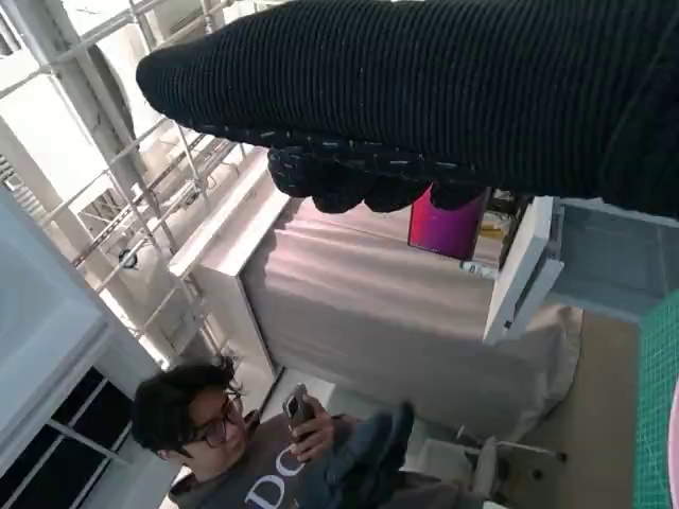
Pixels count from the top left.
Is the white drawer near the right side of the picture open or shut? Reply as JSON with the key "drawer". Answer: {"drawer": "open"}
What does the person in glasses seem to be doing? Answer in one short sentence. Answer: They seem to be looking at a phone held in one hand.
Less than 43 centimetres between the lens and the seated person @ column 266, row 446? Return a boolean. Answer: false
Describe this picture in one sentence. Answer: A tilted view of a room shows a black ribbed gloved hand or gripper across the top, a person with glasses and dark hair holding a phone at the bottom, a pale curtain, an open white drawer and a window with bars.
